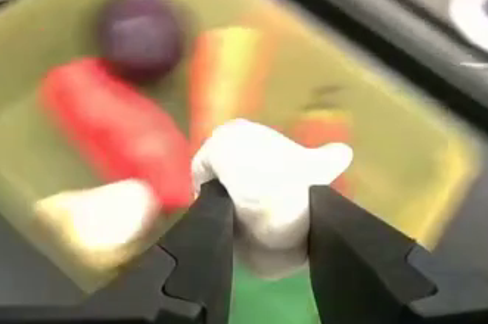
If the garlic and the red chili at 114,118 got mixed up and traded places, where would the garlic sit relative to the red chili at 114,118 afterward, right or left?
Left.
In a depth map where nearer surfaces are rendered brighter, which of the carrot or the garlic would appear brighter?
The garlic.
A rangefinder aimed at the carrot accidentally measured the garlic instead. Is the resulting reading for the carrot too high or too low?
Too low.
Making a two-panel strip of the purple beet and the carrot arranged as they are in the photo, which panel goes on the right, the purple beet or the carrot?
The carrot.
Which has less clearance from the photo's bottom edge, the red chili at 114,118 or the purple beet?
The red chili.
Scanning the photo from the right edge inward, does the garlic show up later than the red chili at 114,118?
No.
